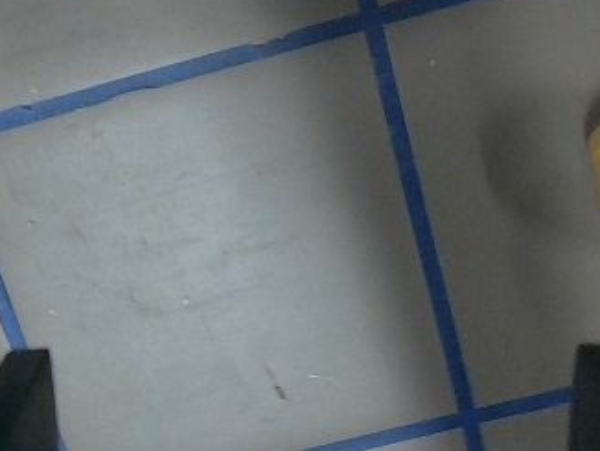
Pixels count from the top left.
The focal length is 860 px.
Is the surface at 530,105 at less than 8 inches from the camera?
nope

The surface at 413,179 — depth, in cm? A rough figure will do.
49 centimetres

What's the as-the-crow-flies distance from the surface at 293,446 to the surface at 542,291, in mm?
175 millimetres

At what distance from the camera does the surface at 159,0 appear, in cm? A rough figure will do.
46 centimetres

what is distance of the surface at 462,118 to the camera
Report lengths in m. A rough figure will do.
0.48 metres

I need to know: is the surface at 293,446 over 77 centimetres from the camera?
nope

